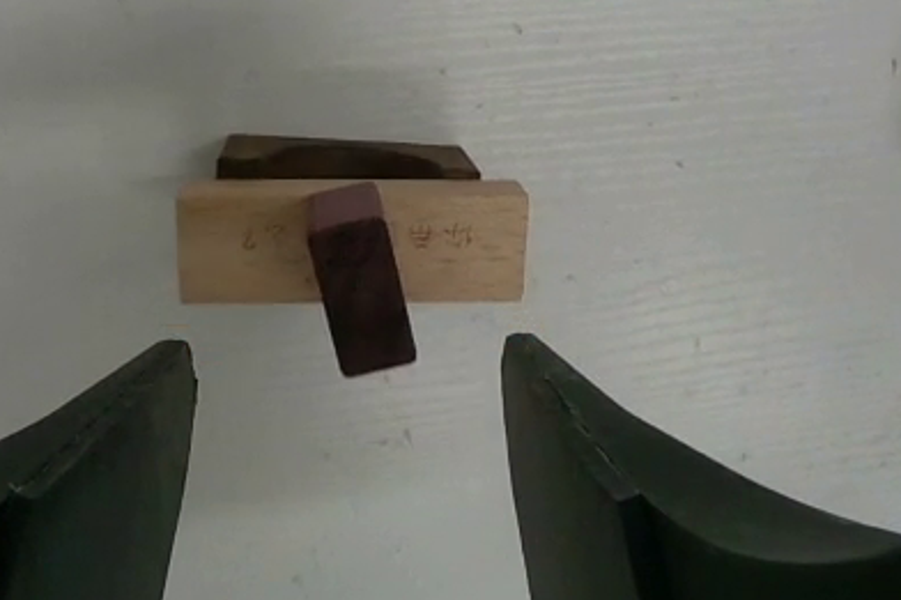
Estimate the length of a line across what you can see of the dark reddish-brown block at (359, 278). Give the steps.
Actual size: about 1.4 cm
Edge pixels: (321, 288), (397, 269)
Size in pixels = sqrt((397 - 321)^2 + (288 - 269)^2) = 78 px
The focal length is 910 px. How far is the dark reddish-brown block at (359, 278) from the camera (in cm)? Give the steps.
Depth = focal length * actual size / size in pixels = 910 * 1.4 / 78 = 16.3 cm
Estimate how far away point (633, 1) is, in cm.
22.5
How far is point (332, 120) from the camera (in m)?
0.230
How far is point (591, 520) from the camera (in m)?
0.086
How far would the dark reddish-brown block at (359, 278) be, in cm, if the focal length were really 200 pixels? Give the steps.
Depth = focal length * actual size / size in pixels = 200 * 1.4 / 78 = 3.6 cm
